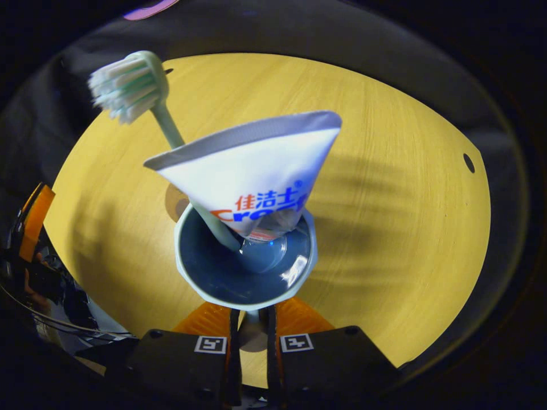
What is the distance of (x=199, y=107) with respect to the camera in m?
0.24

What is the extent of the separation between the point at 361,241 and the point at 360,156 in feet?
0.40

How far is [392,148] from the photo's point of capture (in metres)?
0.22

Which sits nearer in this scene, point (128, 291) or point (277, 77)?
point (128, 291)

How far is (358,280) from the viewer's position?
0.17 m

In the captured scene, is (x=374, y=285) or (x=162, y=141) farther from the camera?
(x=162, y=141)

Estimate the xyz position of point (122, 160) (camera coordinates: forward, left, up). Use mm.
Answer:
(224, 253, 91)

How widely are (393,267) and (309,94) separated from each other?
0.31 m

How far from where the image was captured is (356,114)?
0.23m

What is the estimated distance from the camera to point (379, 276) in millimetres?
172

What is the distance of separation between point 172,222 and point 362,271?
23.3 cm

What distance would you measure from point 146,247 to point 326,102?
0.35 meters

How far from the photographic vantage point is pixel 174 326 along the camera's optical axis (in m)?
0.16

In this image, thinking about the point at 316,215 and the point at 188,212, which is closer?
the point at 188,212

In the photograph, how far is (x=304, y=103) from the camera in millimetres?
239

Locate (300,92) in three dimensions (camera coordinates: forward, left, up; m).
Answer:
(0.247, -0.051, 0.211)

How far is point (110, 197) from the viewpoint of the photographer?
20.7 cm
